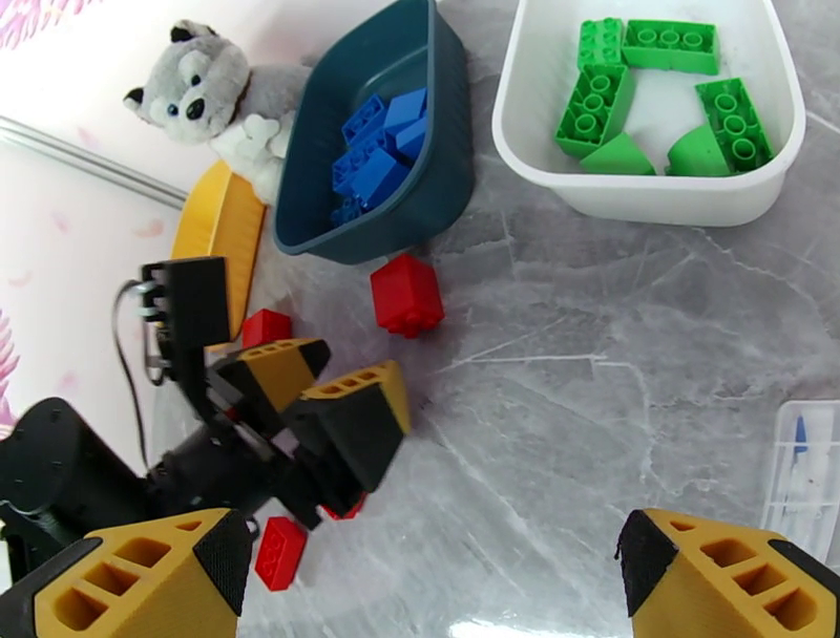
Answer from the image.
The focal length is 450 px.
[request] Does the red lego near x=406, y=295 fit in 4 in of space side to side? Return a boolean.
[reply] True
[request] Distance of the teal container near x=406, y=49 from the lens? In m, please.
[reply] 0.374
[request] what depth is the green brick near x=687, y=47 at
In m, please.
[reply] 0.191
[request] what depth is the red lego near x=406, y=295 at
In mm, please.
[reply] 269
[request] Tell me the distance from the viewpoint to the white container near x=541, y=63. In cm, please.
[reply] 23.4
